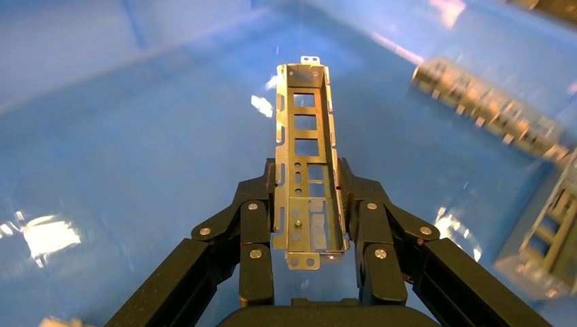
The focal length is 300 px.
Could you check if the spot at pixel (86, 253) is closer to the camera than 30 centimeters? Yes.
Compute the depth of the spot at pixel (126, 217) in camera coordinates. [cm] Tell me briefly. The camera sees the spot at pixel (126, 217) at a depth of 23.6 centimeters.
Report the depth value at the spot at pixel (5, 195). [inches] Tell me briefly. The distance from the camera to the spot at pixel (5, 195) is 9.3 inches.
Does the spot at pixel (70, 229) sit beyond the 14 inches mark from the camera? No.
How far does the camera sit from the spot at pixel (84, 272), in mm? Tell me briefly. The distance between the lens and the spot at pixel (84, 272) is 211 millimeters.
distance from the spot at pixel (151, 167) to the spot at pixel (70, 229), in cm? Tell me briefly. Straight-line distance, the spot at pixel (151, 167) to the spot at pixel (70, 229): 7.6 centimeters.
